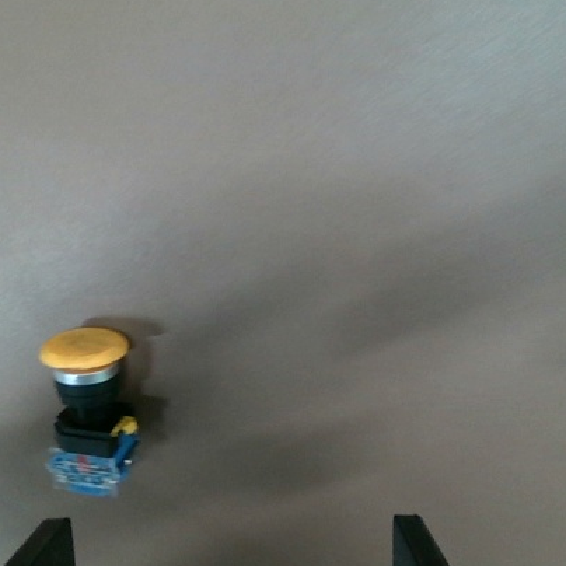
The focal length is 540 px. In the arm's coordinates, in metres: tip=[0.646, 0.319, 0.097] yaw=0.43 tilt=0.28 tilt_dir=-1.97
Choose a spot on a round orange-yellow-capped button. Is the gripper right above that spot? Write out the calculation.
Round orange-yellow-capped button: at (87, 348)
Spot straight below the gripper: (288, 392)
Offset right in the image ≈ -0.087 m
Offset up in the image ≈ 0.026 m
Image right, in the arm's axes = (cos(yaw), sin(yaw)) = (cos(0.43), sin(0.43)) = (0.909, 0.417)
Image up, in the arm's axes = (-sin(yaw), cos(yaw)) = (-0.417, 0.909)
Move = offset right · image right + offset up · image up = -0.087 · (0.909, 0.417) + 0.026 · (-0.417, 0.909) = (-0.090, -0.013) m
Goal = tip + move = (0.646, 0.319) + (-0.090, -0.013) = (0.556, 0.306) m
Distance to move = √((-0.090)² + (-0.013)²) = 0.091 m
Lined up (within 0.02 m)? 0.091 ≥ 0.02, so no
